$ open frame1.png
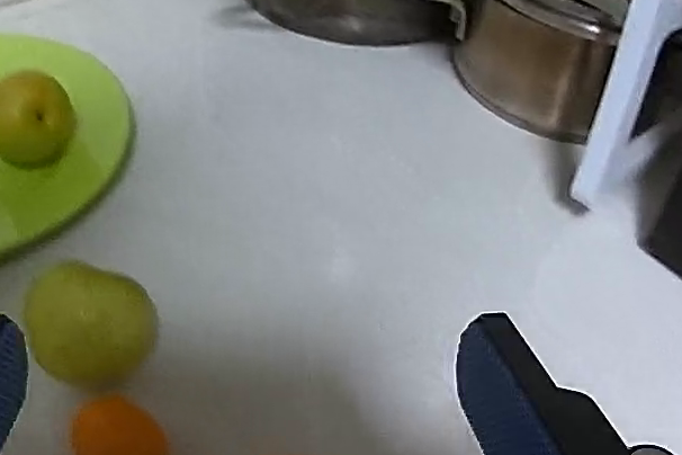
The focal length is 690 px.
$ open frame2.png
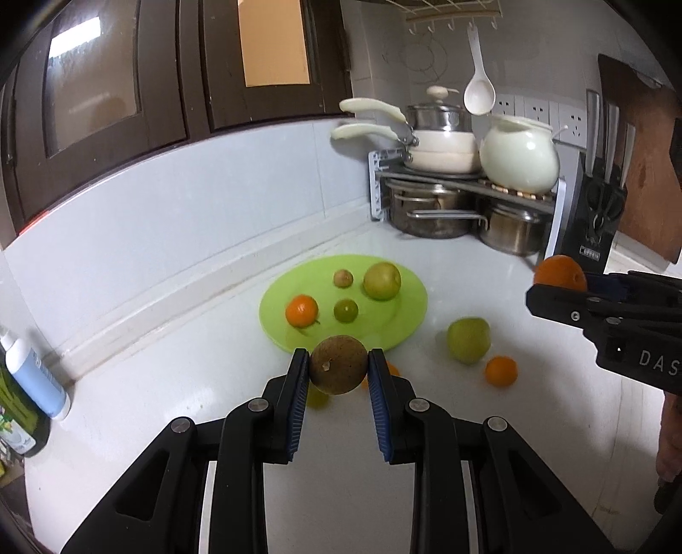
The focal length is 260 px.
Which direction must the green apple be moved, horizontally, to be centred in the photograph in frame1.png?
Right
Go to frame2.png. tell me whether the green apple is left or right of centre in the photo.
Right
